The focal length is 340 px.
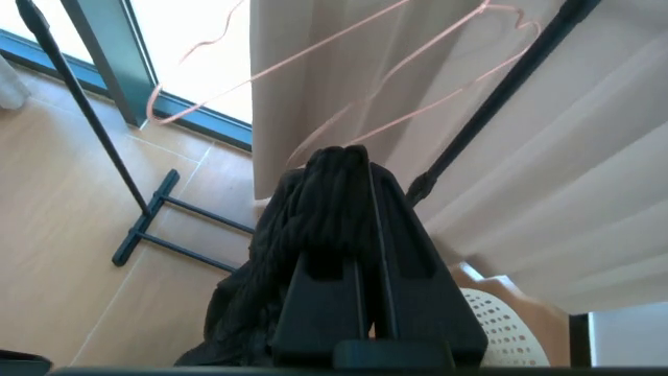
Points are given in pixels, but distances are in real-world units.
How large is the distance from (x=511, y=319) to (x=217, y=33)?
1271 millimetres

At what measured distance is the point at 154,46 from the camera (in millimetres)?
1223

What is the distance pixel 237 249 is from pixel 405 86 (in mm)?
868

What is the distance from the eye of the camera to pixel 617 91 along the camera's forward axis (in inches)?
22.90

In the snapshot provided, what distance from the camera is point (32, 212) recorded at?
1.179 m

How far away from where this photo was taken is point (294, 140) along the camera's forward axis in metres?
1.056

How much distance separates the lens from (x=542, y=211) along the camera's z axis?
2.933ft

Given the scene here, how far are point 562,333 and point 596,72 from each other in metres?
1.213

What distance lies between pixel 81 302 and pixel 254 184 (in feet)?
2.204

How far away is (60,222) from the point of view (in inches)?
46.61

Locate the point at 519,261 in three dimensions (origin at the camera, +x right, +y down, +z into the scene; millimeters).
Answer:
(645, 262, 1181)

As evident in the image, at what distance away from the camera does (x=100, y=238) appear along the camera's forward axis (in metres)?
1.191

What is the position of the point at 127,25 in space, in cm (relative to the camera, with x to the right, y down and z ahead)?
(-69.5, -54.2, 113.6)

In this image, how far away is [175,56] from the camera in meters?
1.230

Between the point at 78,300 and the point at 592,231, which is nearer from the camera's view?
the point at 592,231

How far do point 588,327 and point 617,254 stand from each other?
51.2cm

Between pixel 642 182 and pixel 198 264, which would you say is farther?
pixel 198 264

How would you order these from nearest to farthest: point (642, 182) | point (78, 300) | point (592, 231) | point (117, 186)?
1. point (642, 182)
2. point (592, 231)
3. point (78, 300)
4. point (117, 186)

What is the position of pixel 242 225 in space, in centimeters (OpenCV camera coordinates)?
(-34.7, 14.6, 129.5)

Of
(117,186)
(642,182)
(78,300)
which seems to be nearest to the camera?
(642,182)

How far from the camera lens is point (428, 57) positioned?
651mm

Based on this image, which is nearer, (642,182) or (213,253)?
(642,182)

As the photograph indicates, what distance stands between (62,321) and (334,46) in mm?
1167
